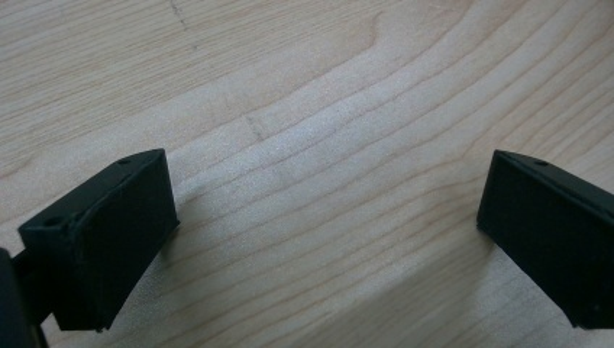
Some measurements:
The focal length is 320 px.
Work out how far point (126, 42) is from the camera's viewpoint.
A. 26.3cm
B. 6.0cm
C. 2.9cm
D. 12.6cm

D.

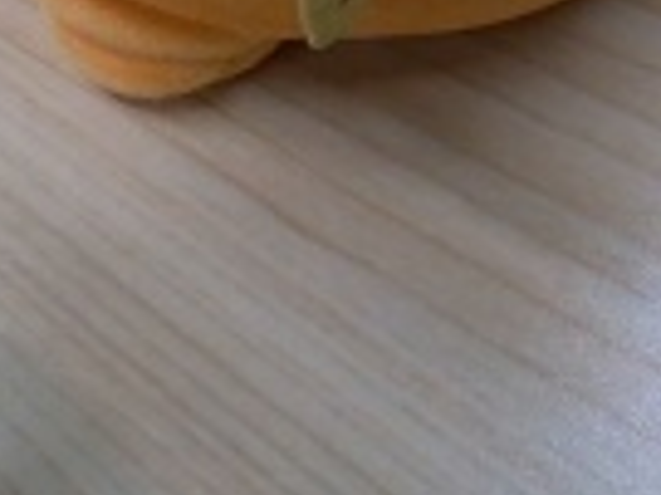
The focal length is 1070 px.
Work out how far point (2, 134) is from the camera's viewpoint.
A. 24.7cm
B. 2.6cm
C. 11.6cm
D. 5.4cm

C.

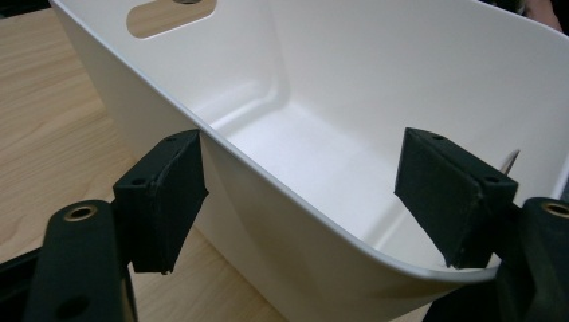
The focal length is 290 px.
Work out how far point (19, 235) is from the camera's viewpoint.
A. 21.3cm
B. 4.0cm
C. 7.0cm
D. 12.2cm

A.

